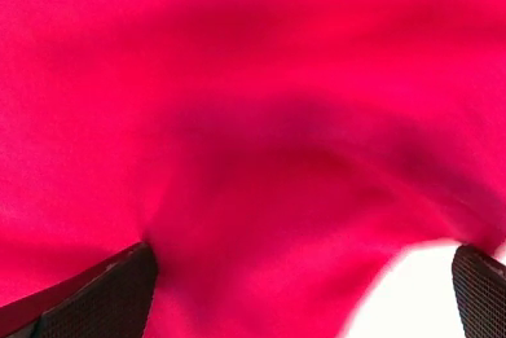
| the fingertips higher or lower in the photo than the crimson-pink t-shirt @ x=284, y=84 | Lower. |
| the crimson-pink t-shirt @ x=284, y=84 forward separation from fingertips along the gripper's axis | 2.5 centimetres. |
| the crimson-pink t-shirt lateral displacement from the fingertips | Left 0.4 centimetres. |
